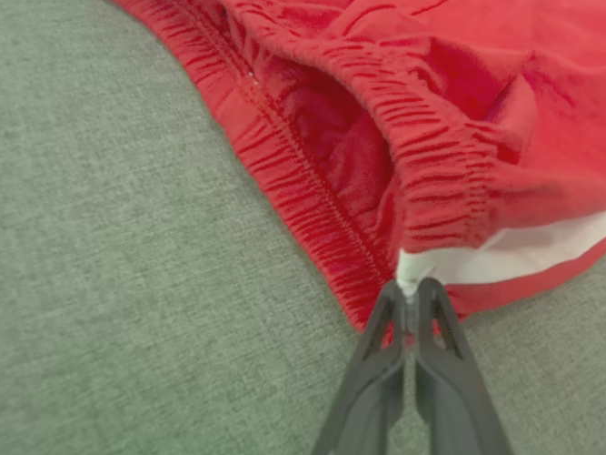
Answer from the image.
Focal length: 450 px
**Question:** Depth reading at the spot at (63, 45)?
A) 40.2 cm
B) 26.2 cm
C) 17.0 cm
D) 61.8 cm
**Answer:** C

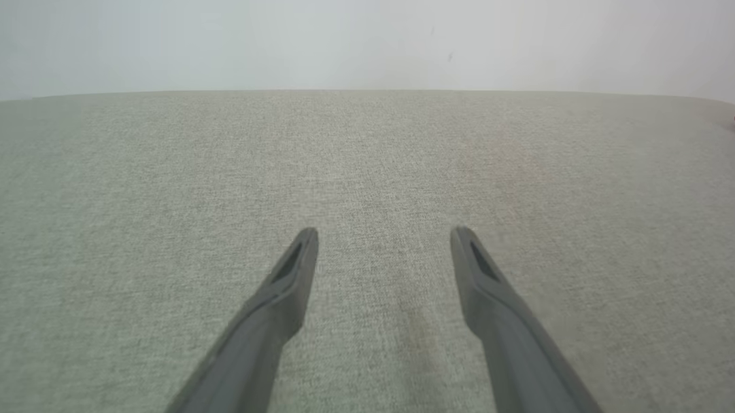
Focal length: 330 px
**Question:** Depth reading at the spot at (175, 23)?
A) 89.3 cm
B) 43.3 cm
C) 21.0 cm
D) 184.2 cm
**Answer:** B

